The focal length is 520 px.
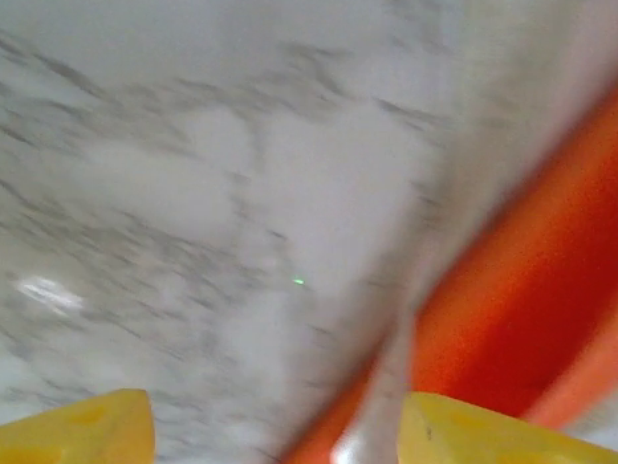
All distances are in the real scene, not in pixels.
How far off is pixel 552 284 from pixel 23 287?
5.51 inches

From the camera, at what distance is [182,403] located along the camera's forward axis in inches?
5.25

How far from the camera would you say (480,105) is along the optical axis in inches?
5.12

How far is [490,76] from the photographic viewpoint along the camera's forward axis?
0.13 meters

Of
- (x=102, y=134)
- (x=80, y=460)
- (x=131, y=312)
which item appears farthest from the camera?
(x=131, y=312)

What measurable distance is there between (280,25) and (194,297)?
0.06m

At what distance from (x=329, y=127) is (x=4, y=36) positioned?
0.200 ft

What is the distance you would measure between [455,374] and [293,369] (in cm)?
5.0

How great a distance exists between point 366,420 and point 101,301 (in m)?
0.09

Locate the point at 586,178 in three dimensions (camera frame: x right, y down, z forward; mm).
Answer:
(75, -14, 147)

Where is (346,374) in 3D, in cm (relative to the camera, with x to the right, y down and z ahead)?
(1.2, 4.6, 16.8)

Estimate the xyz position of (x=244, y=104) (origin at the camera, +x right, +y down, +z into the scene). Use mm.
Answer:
(-12, -23, 95)

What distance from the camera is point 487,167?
0.479ft

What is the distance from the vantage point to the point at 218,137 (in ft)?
0.32

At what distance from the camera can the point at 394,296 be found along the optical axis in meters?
0.16

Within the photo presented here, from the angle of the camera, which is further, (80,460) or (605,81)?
(605,81)

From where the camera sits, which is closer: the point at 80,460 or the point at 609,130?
the point at 80,460

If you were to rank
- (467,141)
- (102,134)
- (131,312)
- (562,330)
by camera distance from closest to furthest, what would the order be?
1. (102,134)
2. (131,312)
3. (467,141)
4. (562,330)

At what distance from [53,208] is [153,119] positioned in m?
0.02

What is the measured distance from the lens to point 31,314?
3.74 inches

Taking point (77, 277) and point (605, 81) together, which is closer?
point (77, 277)

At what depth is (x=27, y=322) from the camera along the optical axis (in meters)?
0.10

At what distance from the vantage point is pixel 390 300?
0.515ft
